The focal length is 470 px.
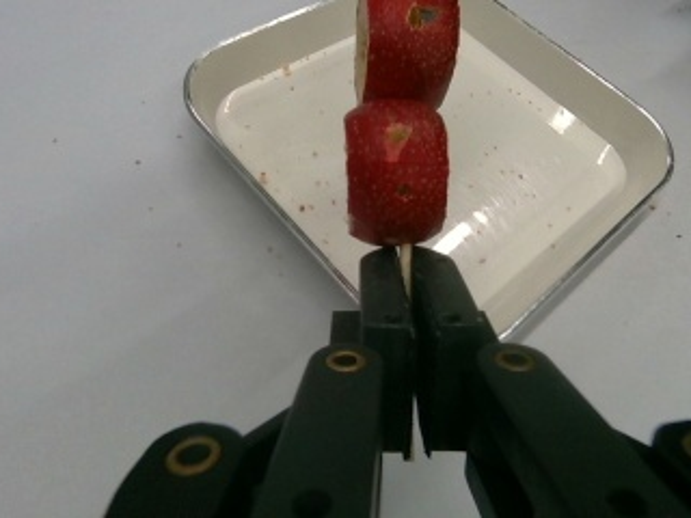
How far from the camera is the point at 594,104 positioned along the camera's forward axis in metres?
0.20

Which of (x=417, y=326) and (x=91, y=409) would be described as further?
(x=91, y=409)

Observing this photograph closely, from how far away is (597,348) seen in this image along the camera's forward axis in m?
0.16

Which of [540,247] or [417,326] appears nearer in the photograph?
[417,326]

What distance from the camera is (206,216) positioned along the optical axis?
0.543ft

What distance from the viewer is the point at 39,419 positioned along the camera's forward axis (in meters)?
0.13

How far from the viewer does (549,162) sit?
0.19m

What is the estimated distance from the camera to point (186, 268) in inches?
6.12

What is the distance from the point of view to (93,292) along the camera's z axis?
0.15 meters

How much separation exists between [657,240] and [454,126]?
92mm

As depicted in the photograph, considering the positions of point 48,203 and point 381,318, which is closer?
point 381,318

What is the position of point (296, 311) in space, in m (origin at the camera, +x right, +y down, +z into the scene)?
(-0.016, 0.017, 0.152)

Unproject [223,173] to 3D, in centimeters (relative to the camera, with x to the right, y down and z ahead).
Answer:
(-4.5, -3.2, 17.5)

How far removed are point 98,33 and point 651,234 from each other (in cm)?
24.6

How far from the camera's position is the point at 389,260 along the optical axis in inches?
3.75

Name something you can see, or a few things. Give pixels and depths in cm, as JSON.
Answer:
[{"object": "thin wooden skewer", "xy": [404, 264], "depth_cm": 9.4}, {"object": "lowest", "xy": [396, 171], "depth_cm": 8.5}]
